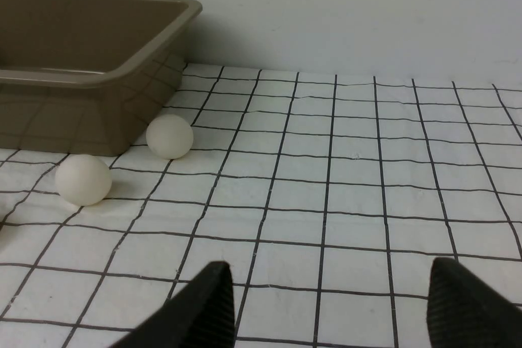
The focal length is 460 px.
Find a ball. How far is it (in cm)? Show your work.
Position in the image: (82, 175)
Edges: (83, 154), (83, 205)
Size in pixels = 205 - 154 = 51 px
Real size ≈ 4.3 cm
Distance from the camera = focal length × real size / size in pixels = 460 × 4.3 / 51 = 38.8 cm
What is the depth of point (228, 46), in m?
0.631
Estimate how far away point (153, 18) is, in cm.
53.5
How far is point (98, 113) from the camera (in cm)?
39.9
